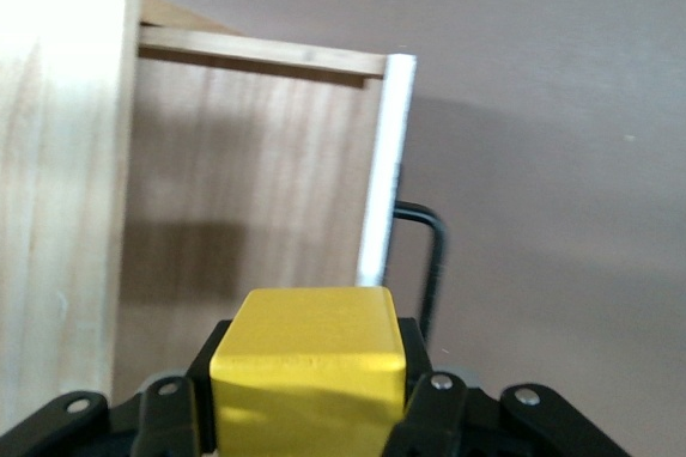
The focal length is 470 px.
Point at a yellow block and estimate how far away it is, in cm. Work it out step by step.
Location: (309, 367)
Edges: (211, 372), (405, 371)
Apparent size = sqrt((405 - 211)^2 + (372 - 371)^2) = 194 px
True size: about 4.9 cm
Depth = focal length * true size / apparent size = 470 * 4.9 / 194 = 11.9 cm
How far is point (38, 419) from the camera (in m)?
0.101
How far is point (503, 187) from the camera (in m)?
0.385
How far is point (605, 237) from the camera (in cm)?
38.4
